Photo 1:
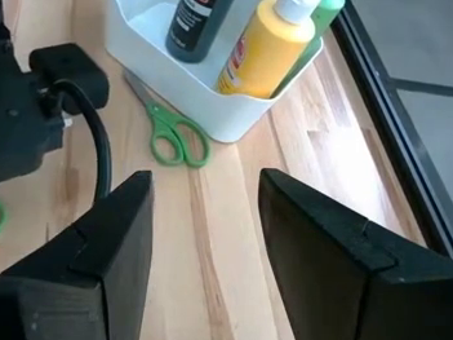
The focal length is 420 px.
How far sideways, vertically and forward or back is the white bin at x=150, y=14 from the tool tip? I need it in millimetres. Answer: 39 to the left, 2 up and 403 forward
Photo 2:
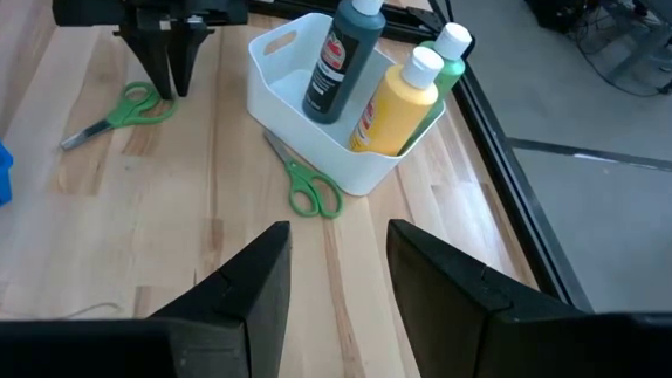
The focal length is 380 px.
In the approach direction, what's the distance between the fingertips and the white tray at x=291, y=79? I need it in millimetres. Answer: 406
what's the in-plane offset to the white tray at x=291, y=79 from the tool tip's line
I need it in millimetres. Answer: 36 to the left and 3 up
